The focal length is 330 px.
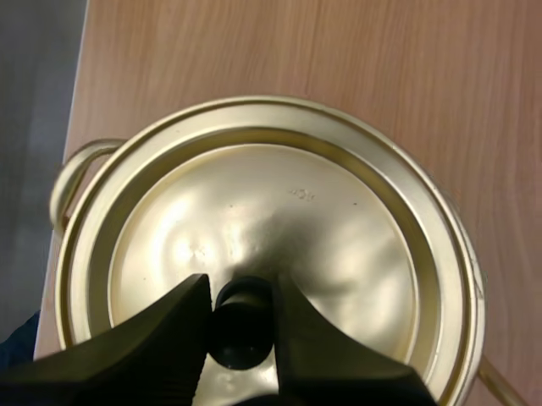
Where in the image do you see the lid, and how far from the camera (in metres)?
(279, 228), 0.140 metres

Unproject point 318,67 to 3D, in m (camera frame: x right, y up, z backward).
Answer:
(0.026, 0.087, -0.211)

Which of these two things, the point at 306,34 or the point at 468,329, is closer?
the point at 468,329

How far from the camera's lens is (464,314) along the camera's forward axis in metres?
0.13

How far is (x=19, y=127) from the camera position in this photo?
106.4 cm

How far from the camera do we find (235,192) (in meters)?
0.14

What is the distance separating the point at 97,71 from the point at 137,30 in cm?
4.1

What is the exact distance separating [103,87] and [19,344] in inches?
32.35

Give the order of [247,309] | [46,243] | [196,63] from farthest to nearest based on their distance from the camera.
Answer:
[46,243]
[196,63]
[247,309]

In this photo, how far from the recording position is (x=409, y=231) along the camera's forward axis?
0.434 feet

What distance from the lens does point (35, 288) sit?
105.0 centimetres

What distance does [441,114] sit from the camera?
20.0 cm

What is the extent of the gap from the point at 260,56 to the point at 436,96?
0.11 meters

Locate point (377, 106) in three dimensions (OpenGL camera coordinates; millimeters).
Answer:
(63, 60, -206)

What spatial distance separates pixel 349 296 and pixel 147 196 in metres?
0.10

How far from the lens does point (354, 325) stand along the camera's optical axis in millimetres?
137

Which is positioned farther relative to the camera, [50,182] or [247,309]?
[50,182]

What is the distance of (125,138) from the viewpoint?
0.752ft
